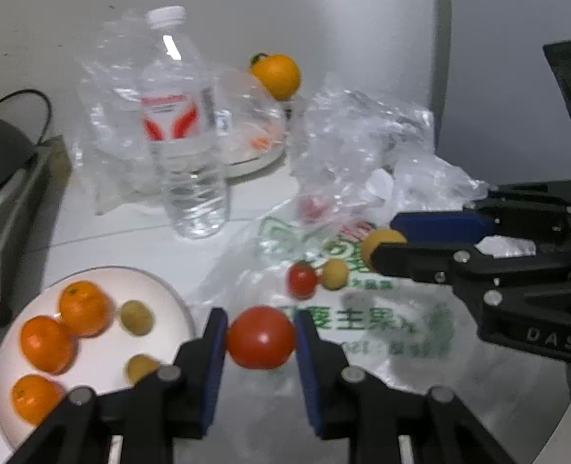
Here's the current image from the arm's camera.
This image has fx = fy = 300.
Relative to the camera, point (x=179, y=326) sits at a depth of 19 centimeters.
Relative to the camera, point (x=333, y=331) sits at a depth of 21 centimeters.
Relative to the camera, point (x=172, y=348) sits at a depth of 19 centimeters.
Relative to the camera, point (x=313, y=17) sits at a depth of 53 centimeters.
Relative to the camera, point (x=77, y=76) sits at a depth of 40 centimeters.
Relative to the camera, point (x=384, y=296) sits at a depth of 24 centimeters.
